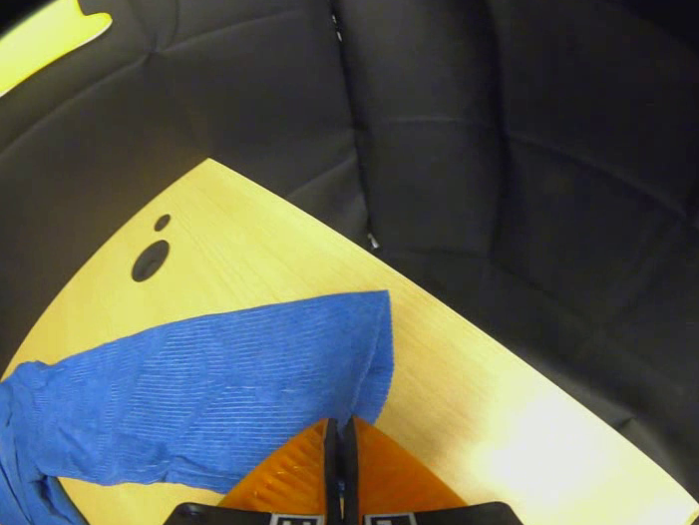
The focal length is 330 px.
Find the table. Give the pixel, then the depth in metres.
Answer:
(496, 419), 0.127 metres

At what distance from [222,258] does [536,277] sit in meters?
0.476

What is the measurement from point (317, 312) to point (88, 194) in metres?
0.357

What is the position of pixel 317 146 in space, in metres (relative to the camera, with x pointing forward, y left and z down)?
(0.502, 0.051, -0.222)

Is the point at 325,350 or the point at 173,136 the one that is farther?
the point at 173,136

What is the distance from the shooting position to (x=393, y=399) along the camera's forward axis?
0.477 feet

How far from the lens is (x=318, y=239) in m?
0.222

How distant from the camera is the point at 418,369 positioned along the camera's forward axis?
153mm

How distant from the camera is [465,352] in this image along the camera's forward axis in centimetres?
15.2

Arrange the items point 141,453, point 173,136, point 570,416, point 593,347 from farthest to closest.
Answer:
1. point 593,347
2. point 173,136
3. point 141,453
4. point 570,416

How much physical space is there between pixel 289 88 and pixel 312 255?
35.0 centimetres

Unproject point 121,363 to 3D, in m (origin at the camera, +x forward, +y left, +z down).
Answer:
(0.195, 0.183, 0.084)

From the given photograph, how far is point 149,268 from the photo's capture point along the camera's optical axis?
260mm

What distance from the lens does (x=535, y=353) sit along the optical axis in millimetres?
532

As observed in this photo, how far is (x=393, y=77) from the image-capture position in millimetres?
386

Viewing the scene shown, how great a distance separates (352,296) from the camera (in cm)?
18.6

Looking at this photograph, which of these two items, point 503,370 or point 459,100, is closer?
point 503,370

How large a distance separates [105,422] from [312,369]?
18.1 centimetres
